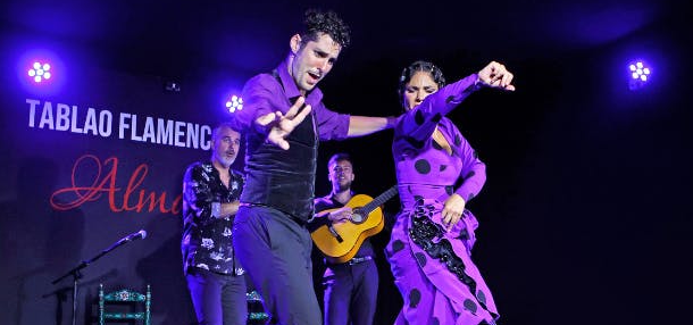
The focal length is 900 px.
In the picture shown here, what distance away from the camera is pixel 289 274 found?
10.7 feet

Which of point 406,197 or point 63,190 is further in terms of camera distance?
point 63,190

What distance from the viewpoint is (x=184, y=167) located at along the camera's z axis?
739 centimetres

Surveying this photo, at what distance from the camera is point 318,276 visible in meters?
8.02

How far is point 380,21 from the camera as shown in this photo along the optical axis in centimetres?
651

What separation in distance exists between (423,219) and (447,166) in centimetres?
27

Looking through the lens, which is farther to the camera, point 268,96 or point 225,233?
point 225,233

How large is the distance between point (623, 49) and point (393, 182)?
2387mm

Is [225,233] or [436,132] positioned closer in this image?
[436,132]

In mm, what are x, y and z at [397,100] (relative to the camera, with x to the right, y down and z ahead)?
(465, -566, 8229)

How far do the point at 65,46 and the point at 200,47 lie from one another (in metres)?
1.00

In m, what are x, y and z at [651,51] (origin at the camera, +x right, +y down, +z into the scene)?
(2.29, -0.83, 6.67)

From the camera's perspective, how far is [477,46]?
7.02 m

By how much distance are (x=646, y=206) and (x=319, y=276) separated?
2950 millimetres

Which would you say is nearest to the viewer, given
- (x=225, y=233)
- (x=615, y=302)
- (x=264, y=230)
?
(x=264, y=230)

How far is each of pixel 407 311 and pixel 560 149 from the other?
397cm

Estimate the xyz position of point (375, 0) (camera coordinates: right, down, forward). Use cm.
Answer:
(20, -110, 614)

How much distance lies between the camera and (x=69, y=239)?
6793 mm

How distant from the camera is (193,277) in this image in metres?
5.35

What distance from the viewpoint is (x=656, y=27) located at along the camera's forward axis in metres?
6.60

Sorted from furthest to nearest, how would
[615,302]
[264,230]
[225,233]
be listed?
1. [615,302]
2. [225,233]
3. [264,230]

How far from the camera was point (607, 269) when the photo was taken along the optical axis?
22.2 ft

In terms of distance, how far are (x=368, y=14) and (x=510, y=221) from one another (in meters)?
2.29
